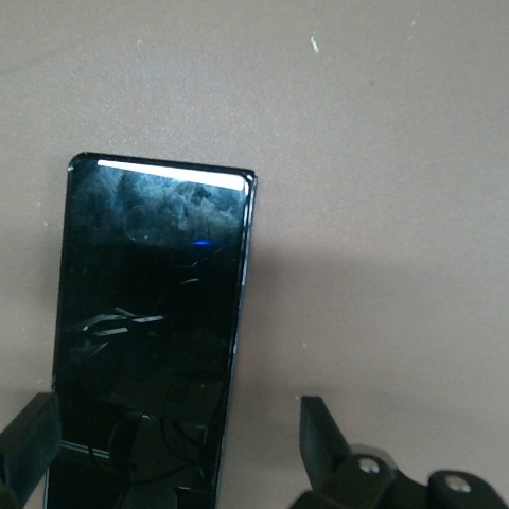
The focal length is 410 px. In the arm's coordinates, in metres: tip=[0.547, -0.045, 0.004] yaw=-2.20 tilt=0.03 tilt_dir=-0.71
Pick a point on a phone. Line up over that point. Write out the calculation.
Phone: at (150, 330)
Going straight down, the gripper lands at: (183, 405)
Offset right in the image ≈ -0.013 m
Offset up in the image ≈ 0.031 m
Image right, in the arm's axes = (cos(yaw), sin(yaw)) = (cos(-2.20), sin(-2.20)) = (-0.589, -0.808)
Image up, in the arm's axes = (-sin(yaw), cos(yaw)) = (0.808, -0.589)
Move = offset right * image right + offset up * image up = -0.013 * (-0.589, -0.808) + 0.031 * (0.808, -0.589) = (0.033, -0.008) m
Goal = tip + move = (0.547, -0.045) + (0.033, -0.008) = (0.580, -0.053) m
Length of the move = sqrt(0.033^2 + (-0.008)^2) = 0.034 m
Lined up before moving (within 0.02 m)? 0.034 >= 0.02, so no
